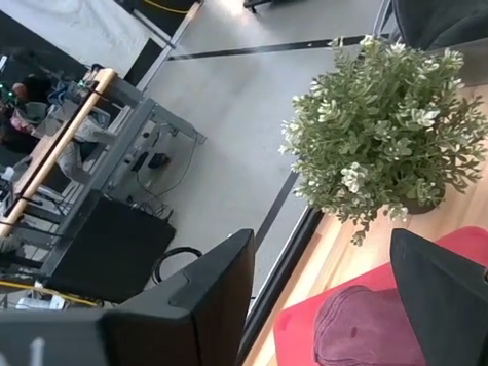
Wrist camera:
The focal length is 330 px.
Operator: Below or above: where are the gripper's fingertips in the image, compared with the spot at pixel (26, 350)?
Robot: above
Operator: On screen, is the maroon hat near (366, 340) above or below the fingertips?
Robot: below
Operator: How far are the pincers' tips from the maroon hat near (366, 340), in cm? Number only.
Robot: 23.7
